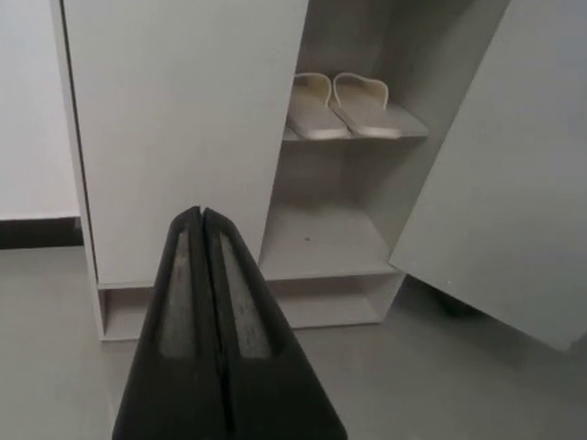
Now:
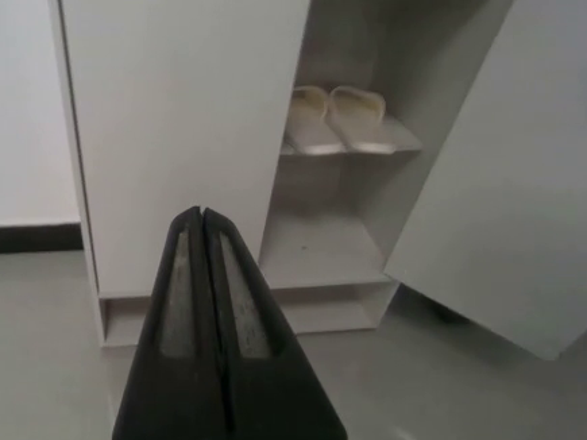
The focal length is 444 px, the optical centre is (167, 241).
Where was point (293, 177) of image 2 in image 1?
[296, 165]
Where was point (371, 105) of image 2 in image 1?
[374, 93]
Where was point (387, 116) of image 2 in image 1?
[391, 104]
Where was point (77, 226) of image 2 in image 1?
[77, 220]
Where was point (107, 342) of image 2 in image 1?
[106, 336]
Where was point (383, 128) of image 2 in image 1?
[388, 114]
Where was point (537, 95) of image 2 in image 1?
[548, 72]
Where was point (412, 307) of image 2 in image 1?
[418, 299]
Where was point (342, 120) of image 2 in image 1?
[345, 106]
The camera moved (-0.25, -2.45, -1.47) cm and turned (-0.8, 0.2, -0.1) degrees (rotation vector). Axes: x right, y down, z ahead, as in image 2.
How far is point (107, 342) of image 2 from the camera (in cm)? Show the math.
In image 1: (106, 336)
Lens distortion: small
Corrected for the turn = (106, 336) rotated by (0.8, -0.2, 0.1) degrees = (104, 329)
Parallax in y = 329 − 342 = -13 px
Pixels from centre = 329 − 241 = 88 px
Depth = (focal length × move down − pixels from centre × move ahead) ÷ parallax = (444 × (-2.45) − 88 × (-1.47)) ÷ (-13) = (-1087.8 − (-129.36)) ÷ (-13) = -958.44 ÷ (-13) = 73.7 cm
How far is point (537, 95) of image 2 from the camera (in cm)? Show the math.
In image 1: (548, 72)
Lens distortion: small
Corrected for the turn = (548, 72) rotated by (0.8, -0.2, 0.1) degrees = (548, 66)
Parallax in y = 66 − 95 = -29 px
Pixels from centre = 66 − 241 = -175 px
Depth = (focal length × move down − pixels from centre × move ahead) ÷ parallax = (444 × (-2.45) − (-175) × (-1.47)) ÷ (-29) = (-1087.8 − 257.25) ÷ (-29) = -1345.05 ÷ (-29) = 46.4 cm
